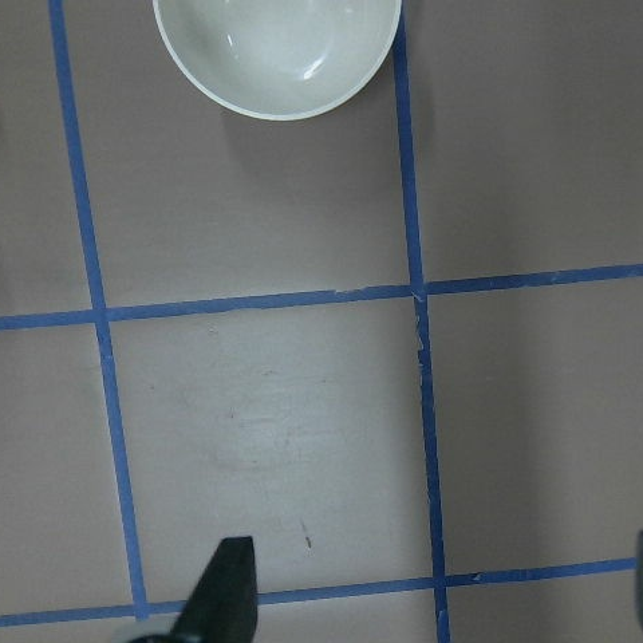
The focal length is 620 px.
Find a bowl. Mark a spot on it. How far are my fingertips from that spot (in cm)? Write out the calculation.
Where the fingertips would meet: at (441, 546), depth ≈ 16.0 cm
Bowl: at (272, 59), depth ≈ 44.5 cm
Forward = object depth - fingertip depth = 44.5 - 16.0 = 28.5 cm
Right of the fingertips ≈ -9.9 cm
Down from the fingertips ≈ -24.7 cm
Distance = √(forward² + right² + down²) = √(28.5² + (-9.9)² + (-24.7)²) = 39.0 cm
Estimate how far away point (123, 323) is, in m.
0.47
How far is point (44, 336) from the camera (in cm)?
46.8
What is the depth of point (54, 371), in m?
0.47
